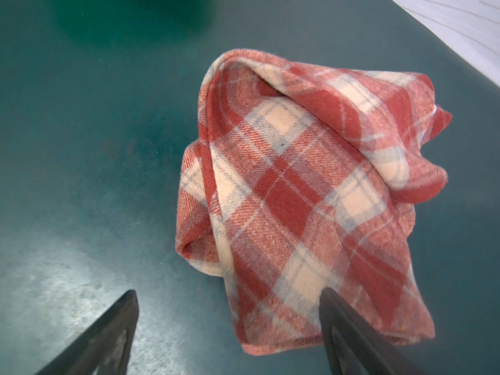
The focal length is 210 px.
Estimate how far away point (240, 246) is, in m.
0.133
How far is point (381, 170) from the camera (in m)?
0.155
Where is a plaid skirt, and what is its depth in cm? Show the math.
Position in the image: (292, 182)
Opposite edges: (299, 347), (323, 67)
Span in pixels = sqrt((323 - 299)^2 + (347 - 67)^2) = 281 px
Real span: about 18.7 cm
Distance from the camera = focal length * real span / span in pixels = 210 * 18.7 / 281 = 14.0 cm
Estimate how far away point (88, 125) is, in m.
0.219
